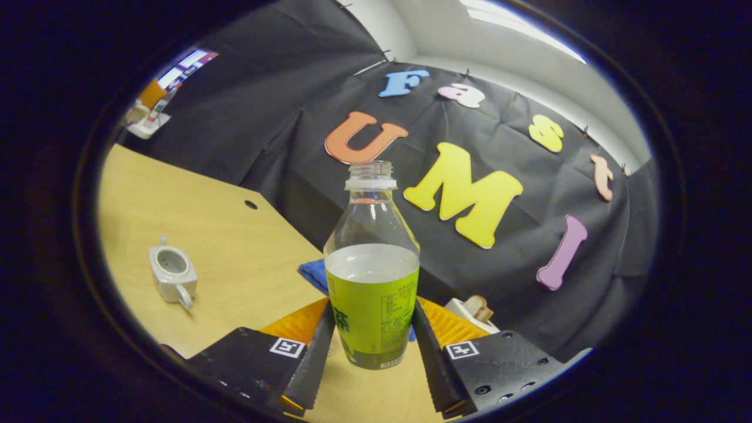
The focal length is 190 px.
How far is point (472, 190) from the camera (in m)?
0.593
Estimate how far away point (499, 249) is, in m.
0.505
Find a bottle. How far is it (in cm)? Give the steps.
Position in the image: (372, 248)
Edges: (326, 270), (418, 260)
Span in pixels = √((418 - 326)² + (270 - 260)²) = 93 px
True span ≈ 5.4 cm
Depth = focal length · true span / span in pixels = 190 · 5.4 / 93 = 11.0 cm
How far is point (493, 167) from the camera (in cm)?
59.3
